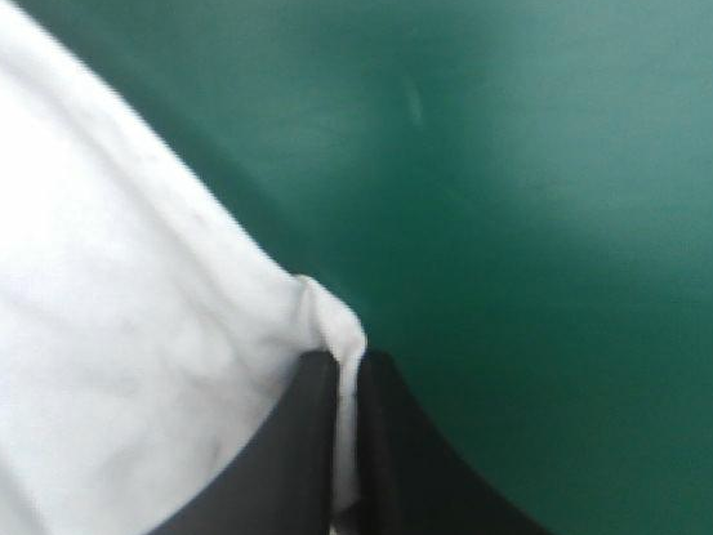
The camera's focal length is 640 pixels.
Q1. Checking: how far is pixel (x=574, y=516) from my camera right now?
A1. About 12.5 centimeters.

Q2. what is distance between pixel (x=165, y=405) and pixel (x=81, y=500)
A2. About 2.9 centimeters.

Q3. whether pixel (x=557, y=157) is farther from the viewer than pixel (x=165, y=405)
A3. No.

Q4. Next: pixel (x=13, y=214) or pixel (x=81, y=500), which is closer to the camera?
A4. Pixel (x=13, y=214).

